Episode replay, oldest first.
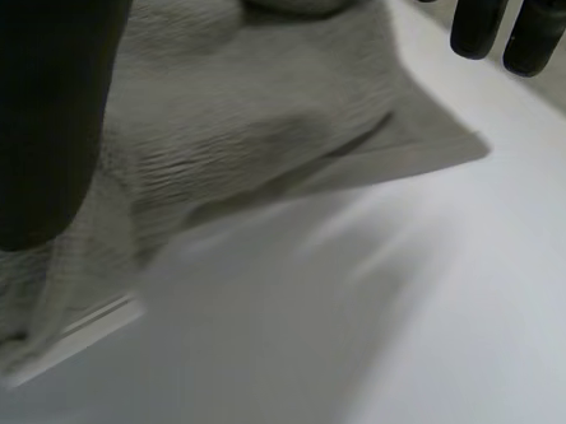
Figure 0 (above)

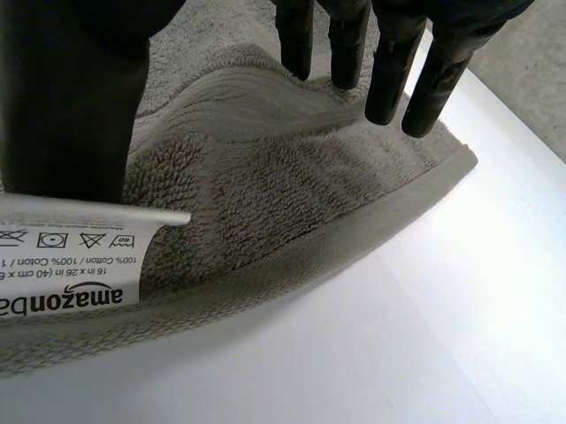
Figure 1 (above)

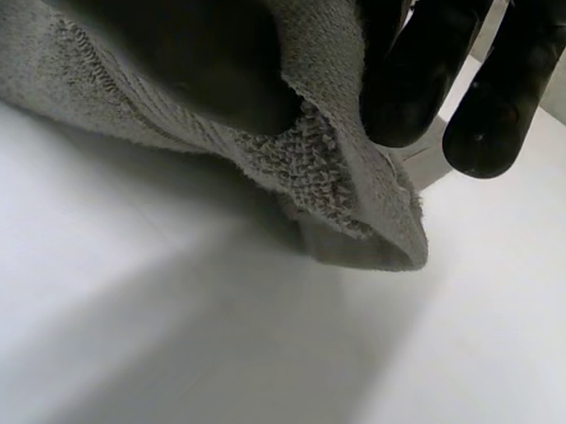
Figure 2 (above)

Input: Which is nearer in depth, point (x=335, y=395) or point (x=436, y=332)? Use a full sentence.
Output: Point (x=335, y=395) and point (x=436, y=332) differ in depth, and the closer of them is point (x=335, y=395).
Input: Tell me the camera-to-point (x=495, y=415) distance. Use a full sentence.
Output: The camera sees point (x=495, y=415) at a depth of 210 millimeters.
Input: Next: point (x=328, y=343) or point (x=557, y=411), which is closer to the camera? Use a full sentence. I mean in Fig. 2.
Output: When point (x=328, y=343) and point (x=557, y=411) are compared by distance to the camera, the closer is point (x=328, y=343).
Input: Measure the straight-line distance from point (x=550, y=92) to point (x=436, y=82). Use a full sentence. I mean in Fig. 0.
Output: Measured point to point, point (x=550, y=92) and point (x=436, y=82) are 190 millimeters apart.
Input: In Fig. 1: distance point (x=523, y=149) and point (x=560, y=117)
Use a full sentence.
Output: Taking depth into account, point (x=523, y=149) and point (x=560, y=117) are 130 millimeters apart.
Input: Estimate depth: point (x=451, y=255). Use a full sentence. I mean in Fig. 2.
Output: Point (x=451, y=255) appears at a camera distance of 281 millimeters.
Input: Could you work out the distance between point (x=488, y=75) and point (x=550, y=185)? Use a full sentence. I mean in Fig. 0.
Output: The 3D distance between point (x=488, y=75) and point (x=550, y=185) comes to 205 millimeters.
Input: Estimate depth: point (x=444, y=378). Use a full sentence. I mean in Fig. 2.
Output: Point (x=444, y=378) has a depth from the camera of 211 millimeters.
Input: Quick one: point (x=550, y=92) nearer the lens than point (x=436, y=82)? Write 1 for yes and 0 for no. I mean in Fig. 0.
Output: 0
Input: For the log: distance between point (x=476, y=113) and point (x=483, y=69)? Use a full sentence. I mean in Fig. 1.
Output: As the crow flies, point (x=476, y=113) to point (x=483, y=69) is 179 millimeters.
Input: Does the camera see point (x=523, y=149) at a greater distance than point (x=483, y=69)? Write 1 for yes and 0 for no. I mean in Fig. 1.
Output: 0
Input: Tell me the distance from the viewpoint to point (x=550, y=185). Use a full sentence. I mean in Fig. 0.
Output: Measured from the camera, point (x=550, y=185) is 406 millimeters away.
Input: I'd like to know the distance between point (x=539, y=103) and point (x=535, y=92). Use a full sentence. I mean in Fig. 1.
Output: From point (x=539, y=103) to point (x=535, y=92) it is 19 millimeters.
